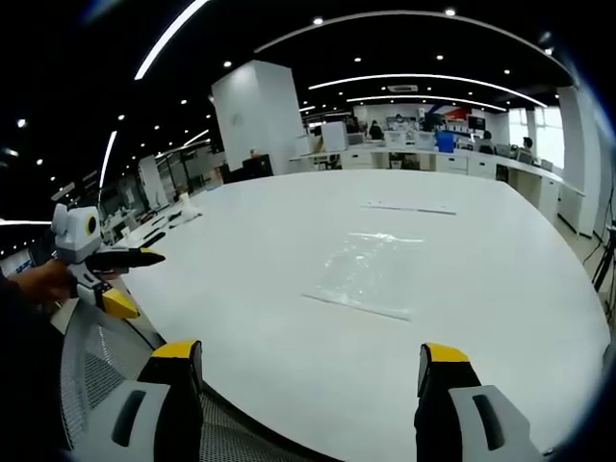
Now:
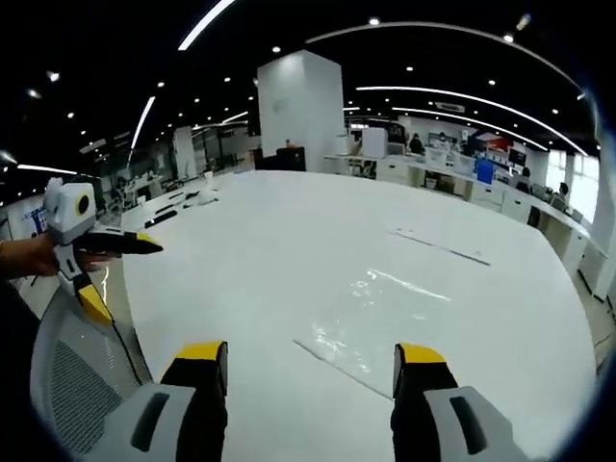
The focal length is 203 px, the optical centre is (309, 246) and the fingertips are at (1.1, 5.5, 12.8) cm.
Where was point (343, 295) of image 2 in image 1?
[334, 256]
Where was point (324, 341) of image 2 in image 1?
[328, 290]
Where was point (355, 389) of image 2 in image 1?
[367, 317]
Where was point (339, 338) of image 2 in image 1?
[340, 285]
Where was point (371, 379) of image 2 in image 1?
[380, 308]
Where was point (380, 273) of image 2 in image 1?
[361, 235]
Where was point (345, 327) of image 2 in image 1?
[343, 277]
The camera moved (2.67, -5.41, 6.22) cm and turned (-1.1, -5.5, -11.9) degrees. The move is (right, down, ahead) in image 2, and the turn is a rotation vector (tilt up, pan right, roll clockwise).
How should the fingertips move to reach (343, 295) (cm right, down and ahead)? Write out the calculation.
Match in image 1: (334, 256)
Lens distortion: small
Without the rotation = (334, 256) rotated by (1.1, 5.5, 11.9) degrees = (352, 259)
Shift in y = 259 - 295 = -36 px
Pixels from centre = 259 - 246 = 13 px
Depth = (focal length * move down - pixels from centre * move ahead) / shift = (203 * (-5.41) - 13 * 6.22) / (-36) = (-1098.23 - 80.86) / (-36) = -1179.09 / (-36) = 32.8 cm
Right of the camera ≈ 5.7 cm
Down from the camera ≈ 8.3 cm
Offset = (right, down, depth) - fingertips = (5.7, 8.3, 32.8) - (1.1, 5.5, 12.8) = (4.6, 2.8, 20.0) cm
Is that point where the fingertips would close? no
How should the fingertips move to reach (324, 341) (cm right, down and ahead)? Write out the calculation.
Match in image 1: (328, 290)
Lens distortion: too large to triangulate
Depth by eye ≈ 24.5 cm
Right of the camera ≈ 2.0 cm
Down from the camera ≈ 12.5 cm
Offset = (right, down, depth) - fingertips = (2.0, 12.5, 24.5) - (1.1, 5.5, 12.8) = (0.9, 7.0, 11.7) cm
Is that point where the fingertips would close? no
